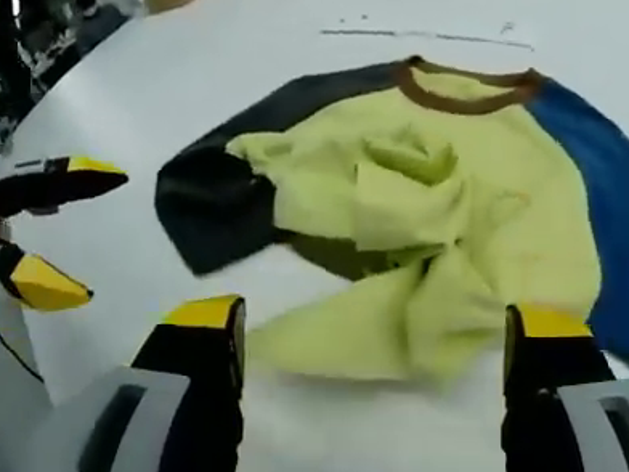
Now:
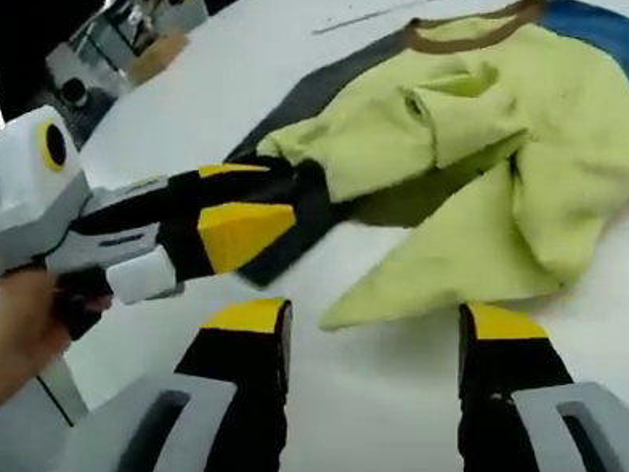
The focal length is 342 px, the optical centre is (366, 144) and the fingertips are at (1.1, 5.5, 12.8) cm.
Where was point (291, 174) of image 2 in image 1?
[250, 179]
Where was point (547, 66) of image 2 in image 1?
[515, 158]
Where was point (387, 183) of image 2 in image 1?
[319, 233]
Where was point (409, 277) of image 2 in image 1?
[303, 332]
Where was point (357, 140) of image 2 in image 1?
[309, 176]
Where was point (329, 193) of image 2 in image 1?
[274, 216]
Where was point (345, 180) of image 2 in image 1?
[289, 211]
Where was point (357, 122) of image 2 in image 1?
[315, 158]
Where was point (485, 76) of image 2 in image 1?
[443, 162]
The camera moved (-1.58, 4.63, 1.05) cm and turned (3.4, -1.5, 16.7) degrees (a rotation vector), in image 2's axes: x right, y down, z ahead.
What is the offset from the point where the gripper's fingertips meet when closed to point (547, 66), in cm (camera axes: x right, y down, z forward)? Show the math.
Match in image 1: (515, 158)
Lens distortion: too large to triangulate
Depth by eye ≈ 20.5 cm
Right of the camera ≈ 12.3 cm
Down from the camera ≈ -5.3 cm
From the fingertips = (right, down, depth) - fingertips = (12.3, -5.3, 20.5) - (1.1, 5.5, 12.8) = (11.2, -10.8, 7.7) cm
If I closed now, would that point be between the fingertips? no
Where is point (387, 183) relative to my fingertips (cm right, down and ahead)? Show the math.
Match in image 1: (319, 233)
Lens distortion: small
Without the rotation = (319, 233) rotated by (-3.4, 1.5, -16.7) degrees = (358, 263)
Shift in y = 263 - 183 = 80 px
Pixels from centre = 263 - 144 = 119 px
Depth = (focal length × move down - pixels from centre × move ahead) / shift = (342 × 4.63 - 119 × 1.05) / 80 = (1583.46 - 124.95) / 80 = 1458.51 / 80 = 18.2 cm
Right of the camera = (x - centre x) × depth / focal length = (387 - 366) × 18.2 / 342 = 1.1 cm
Down from the camera = (y - centre y) × depth / focal length = (183 - 144) × 18.2 / 342 = 2.1 cm
From the fingertips = (right, down, depth) - fingertips = (1.1, 2.1, 18.2) - (1.1, 5.5, 12.8) = (0.0, -3.4, 5.4) cm
If I closed now, would that point be between the fingertips? no
